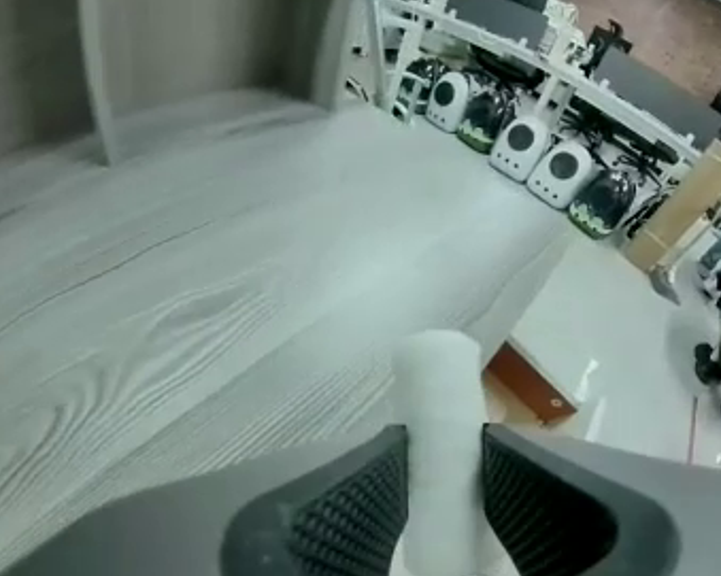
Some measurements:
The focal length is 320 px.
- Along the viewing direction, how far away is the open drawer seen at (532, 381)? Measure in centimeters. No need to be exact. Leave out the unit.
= 30
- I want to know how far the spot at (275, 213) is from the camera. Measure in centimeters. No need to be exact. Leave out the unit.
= 24
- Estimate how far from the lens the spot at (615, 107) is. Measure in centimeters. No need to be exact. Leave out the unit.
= 130
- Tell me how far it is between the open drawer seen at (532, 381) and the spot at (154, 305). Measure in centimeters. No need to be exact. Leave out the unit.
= 33
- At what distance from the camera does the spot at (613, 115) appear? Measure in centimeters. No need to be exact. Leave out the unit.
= 135
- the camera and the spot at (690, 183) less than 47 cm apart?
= no
